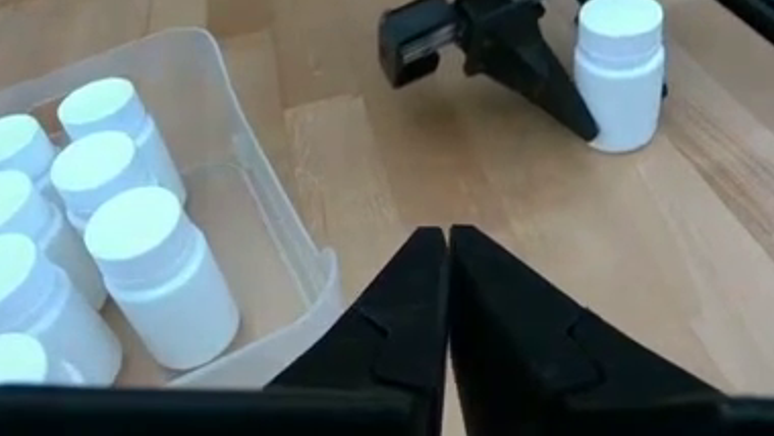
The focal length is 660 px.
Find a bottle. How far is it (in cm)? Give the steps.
Location: (147, 243)
Edge pixels: (117, 302), (210, 255)
Size in the image = √((210 − 117)² + (302 − 255)²) = 104 px
Physical size ≈ 3.7 cm
Depth = focal length × physical size ÷ size in the image = 660 × 3.7 ÷ 104 = 23.5 cm
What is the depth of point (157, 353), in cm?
26.5
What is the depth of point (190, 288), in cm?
24.6
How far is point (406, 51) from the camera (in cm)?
32.7
